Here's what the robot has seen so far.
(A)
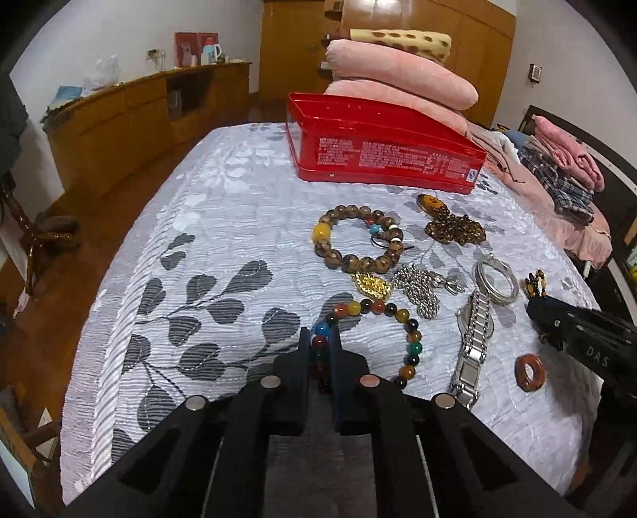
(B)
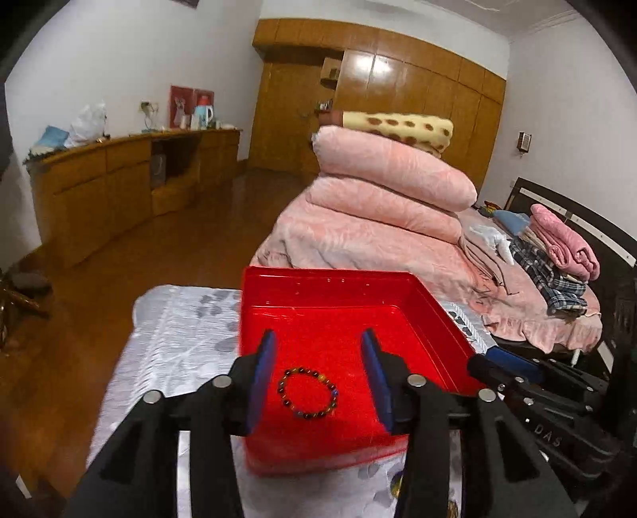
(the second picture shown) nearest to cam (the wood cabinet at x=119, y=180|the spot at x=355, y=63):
The wood cabinet at x=119, y=180.
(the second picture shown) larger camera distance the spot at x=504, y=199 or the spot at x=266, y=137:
The spot at x=266, y=137.
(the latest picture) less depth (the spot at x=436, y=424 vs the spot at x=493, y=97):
The spot at x=436, y=424.
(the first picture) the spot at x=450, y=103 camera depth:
733 millimetres.
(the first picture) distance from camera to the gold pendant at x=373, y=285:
151 millimetres.
